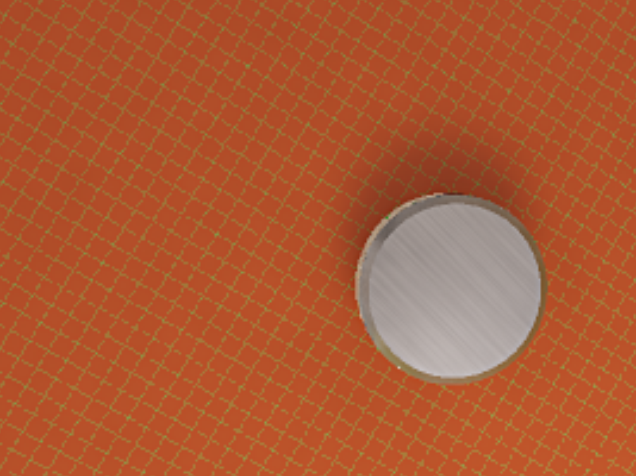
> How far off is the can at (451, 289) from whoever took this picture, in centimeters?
44.6
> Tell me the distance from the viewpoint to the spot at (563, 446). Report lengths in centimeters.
48.7
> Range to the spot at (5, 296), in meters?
0.478
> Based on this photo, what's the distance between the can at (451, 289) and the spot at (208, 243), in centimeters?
11.4
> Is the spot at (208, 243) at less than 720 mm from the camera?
Yes.
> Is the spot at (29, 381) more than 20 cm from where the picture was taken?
Yes.
